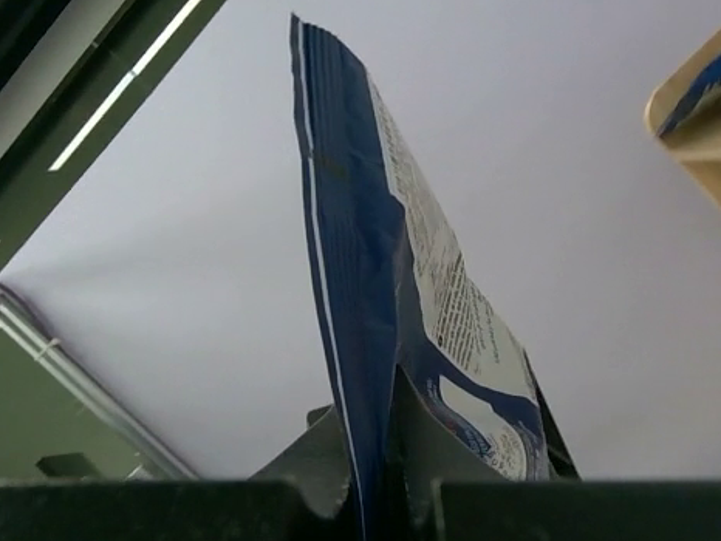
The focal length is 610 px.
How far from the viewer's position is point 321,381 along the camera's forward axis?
840 millimetres

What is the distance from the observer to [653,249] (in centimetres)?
75.2

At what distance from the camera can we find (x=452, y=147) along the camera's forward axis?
2.531ft

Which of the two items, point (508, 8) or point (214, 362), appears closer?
point (508, 8)

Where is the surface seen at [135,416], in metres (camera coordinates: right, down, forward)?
(-0.326, 0.212, 0.881)

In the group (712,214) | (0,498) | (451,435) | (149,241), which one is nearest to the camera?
(0,498)

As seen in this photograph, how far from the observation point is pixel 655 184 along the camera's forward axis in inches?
29.15

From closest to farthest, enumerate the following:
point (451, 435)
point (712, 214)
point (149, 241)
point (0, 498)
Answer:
point (0, 498), point (451, 435), point (712, 214), point (149, 241)

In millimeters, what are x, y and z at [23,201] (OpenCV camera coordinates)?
(-1290, -263, 2378)

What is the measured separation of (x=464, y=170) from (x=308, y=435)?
2.323ft

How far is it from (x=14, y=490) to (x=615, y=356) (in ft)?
2.728

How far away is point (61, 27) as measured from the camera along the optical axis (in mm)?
2194

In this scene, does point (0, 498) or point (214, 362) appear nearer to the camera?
point (0, 498)

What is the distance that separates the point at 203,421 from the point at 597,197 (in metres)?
0.619

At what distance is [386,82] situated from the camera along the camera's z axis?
2.534 feet

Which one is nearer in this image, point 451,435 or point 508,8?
point 451,435

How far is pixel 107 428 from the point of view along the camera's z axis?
35.64 inches

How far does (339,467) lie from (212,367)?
31.84 inches

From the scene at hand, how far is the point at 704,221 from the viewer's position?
73.9 cm

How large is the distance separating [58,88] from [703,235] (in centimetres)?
225.1

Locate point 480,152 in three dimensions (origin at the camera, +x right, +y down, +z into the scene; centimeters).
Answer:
(15.2, -14.9, 76.7)

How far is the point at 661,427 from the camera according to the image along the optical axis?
786mm

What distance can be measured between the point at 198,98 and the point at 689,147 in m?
0.588
